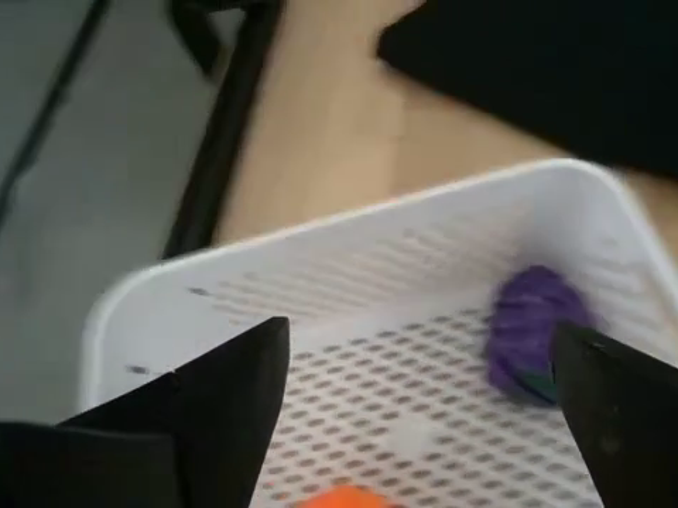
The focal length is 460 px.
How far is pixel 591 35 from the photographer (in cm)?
25.9

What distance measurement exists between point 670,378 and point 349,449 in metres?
0.162

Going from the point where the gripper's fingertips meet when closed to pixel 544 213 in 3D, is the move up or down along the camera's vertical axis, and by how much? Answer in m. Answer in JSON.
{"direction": "up", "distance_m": 0.036}

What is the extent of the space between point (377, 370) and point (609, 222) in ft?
0.403

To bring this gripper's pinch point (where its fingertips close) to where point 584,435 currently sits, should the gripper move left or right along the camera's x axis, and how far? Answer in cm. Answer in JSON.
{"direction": "right", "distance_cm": 2.8}

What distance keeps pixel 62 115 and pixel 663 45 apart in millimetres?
1831

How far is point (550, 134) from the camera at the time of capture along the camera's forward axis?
25.1cm

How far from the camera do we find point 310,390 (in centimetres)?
22.4

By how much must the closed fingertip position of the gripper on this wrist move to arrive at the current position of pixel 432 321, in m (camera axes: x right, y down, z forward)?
(0.027, 0.013, 0.118)

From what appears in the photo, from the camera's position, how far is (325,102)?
0.988 ft

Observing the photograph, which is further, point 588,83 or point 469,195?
point 588,83

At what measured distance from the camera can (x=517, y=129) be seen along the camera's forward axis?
26.3 centimetres

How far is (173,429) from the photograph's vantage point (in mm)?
61

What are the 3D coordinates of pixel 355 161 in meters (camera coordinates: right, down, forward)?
(0.010, -0.056, 0.278)

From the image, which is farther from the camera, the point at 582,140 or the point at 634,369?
the point at 582,140

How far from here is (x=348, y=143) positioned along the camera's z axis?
0.284 meters

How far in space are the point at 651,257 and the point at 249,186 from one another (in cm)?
21.8

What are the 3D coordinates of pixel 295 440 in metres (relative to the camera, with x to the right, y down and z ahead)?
(-0.020, 0.087, 0.215)

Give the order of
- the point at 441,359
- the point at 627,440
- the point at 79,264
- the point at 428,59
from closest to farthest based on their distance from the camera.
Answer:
the point at 627,440 → the point at 441,359 → the point at 428,59 → the point at 79,264

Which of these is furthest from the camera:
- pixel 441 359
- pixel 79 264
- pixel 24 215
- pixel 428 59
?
pixel 24 215

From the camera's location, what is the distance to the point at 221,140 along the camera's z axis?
290 millimetres

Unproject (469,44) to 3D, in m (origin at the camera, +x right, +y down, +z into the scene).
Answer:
(0.082, -0.131, 0.279)

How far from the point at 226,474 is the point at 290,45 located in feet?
1.029

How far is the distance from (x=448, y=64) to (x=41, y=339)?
139.1cm

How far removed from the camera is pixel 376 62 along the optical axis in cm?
30.6

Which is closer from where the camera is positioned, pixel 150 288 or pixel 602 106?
pixel 150 288

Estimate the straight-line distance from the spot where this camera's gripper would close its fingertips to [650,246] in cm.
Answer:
8.8
